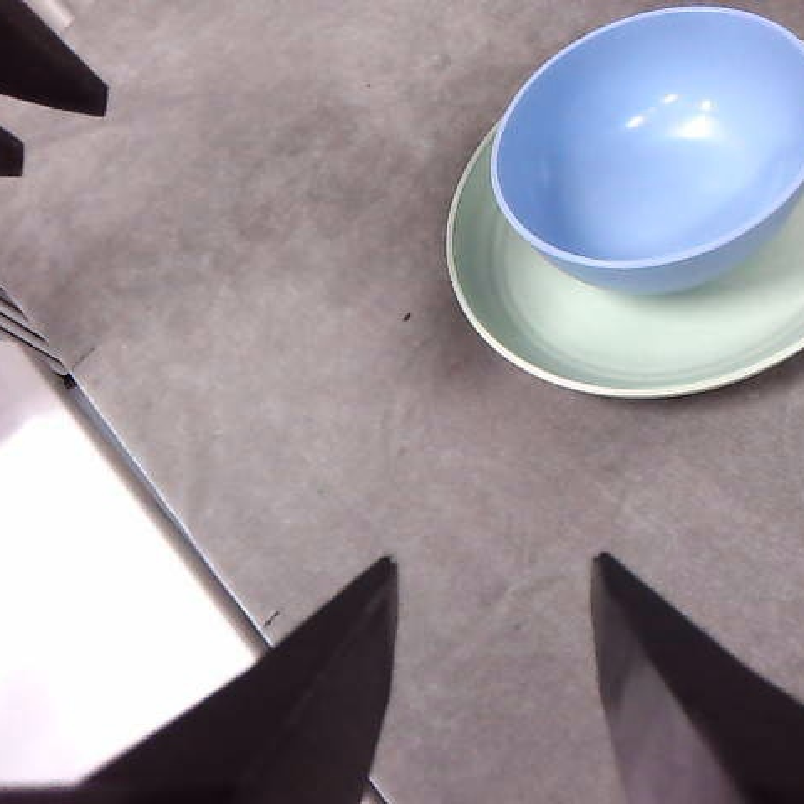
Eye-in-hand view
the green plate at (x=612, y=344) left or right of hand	right
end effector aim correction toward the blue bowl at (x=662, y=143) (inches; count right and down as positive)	(+3.2, -2.2)
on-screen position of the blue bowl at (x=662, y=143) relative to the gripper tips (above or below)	above
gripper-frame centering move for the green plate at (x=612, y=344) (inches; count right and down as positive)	(+2.1, +1.0)
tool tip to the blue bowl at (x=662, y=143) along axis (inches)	10.8
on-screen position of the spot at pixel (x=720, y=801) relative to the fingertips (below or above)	below
